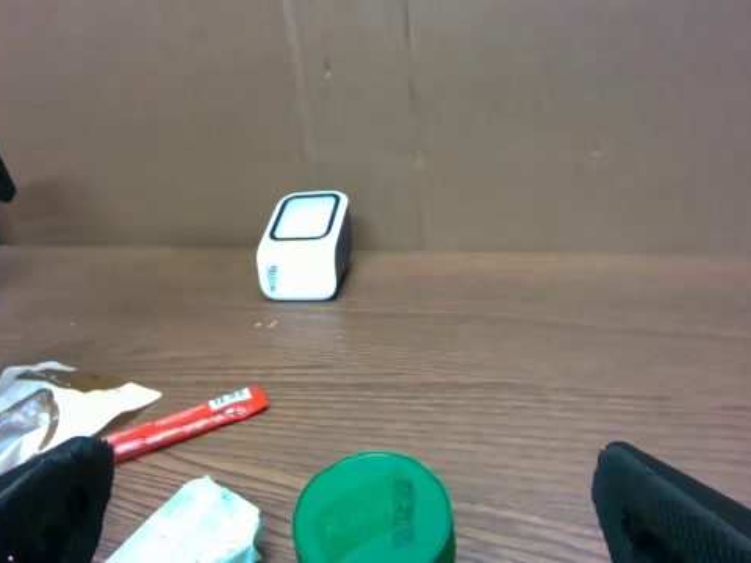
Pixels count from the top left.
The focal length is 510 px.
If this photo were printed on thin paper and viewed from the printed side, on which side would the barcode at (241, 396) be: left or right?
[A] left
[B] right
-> [A] left
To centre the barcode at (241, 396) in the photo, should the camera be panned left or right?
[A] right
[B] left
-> [B] left
